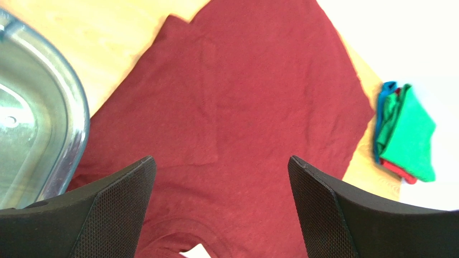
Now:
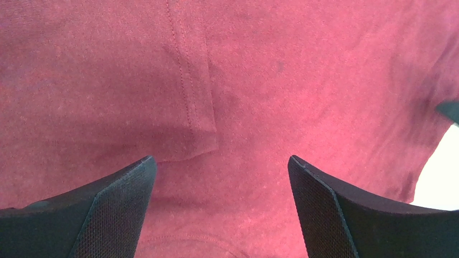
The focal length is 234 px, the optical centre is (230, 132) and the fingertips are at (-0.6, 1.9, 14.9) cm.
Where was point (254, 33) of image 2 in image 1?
[237, 106]
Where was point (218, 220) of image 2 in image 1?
[212, 210]
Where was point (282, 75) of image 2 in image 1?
[249, 128]
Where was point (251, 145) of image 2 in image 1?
[233, 164]
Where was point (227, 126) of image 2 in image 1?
[221, 151]
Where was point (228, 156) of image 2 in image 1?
[221, 169]
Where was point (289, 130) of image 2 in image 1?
[253, 159]
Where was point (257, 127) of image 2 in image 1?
[236, 154]
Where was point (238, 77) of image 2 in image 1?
[228, 126]
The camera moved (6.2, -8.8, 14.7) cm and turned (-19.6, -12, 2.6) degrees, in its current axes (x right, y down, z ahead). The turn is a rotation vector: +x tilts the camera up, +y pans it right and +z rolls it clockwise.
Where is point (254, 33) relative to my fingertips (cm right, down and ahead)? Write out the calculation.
In image 1: (237, 106)
Lens distortion: small
With the camera's turn undone = (237, 106) rotated by (19.6, 12, -2.6) degrees = (288, 14)
Parallax in x = 288 - 254 = 34 px
Pixels from centre = 288 - 230 = 58 px
Depth = (focal length * move right - pixels from centre * move ahead) / parallax = (234 * 6.2 - 58 * 14.7) / 34 = (1450.8 - 852.6) / 34 = 598.2 / 34 = 17.6 cm
Right of the camera = (x - centre x) * depth / focal length = (254 - 230) * 17.6 / 234 = 1.8 cm
Down from the camera = (y - centre y) * depth / focal length = (33 - 132) * 17.6 / 234 = -7.4 cm
Offset = (right, down, depth) - fingertips = (1.8, -7.4, 17.6) - (-0.6, 1.9, 14.9) = (2.4, -9.3, 2.7) cm
Is that point where the fingertips would close? no
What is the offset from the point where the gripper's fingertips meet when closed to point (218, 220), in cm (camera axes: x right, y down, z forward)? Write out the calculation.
In image 1: (212, 210)
Lens distortion: small
With the camera's turn undone = (212, 210) rotated by (19.6, 12, -2.6) degrees = (263, 127)
Parallax in y = 127 - 220 = -93 px
Pixels from centre = 127 - 132 = -5 px
Depth = (focal length * move down - pixels from centre * move ahead) / parallax = (234 * (-8.8) - (-5) * 14.7) / (-93) = (-2059.2 - (-73.5)) / (-93) = -1985.7 / (-93) = 21.4 cm
Right of the camera = (x - centre x) * depth / focal length = (218 - 230) * 21.4 / 234 = -1.1 cm
Down from the camera = (y - centre y) * depth / focal length = (220 - 132) * 21.4 / 234 = 8.0 cm
Offset = (right, down, depth) - fingertips = (-1.1, 8.0, 21.4) - (-0.6, 1.9, 14.9) = (-0.5, 6.1, 6.5) cm
Is that point where the fingertips would close? no
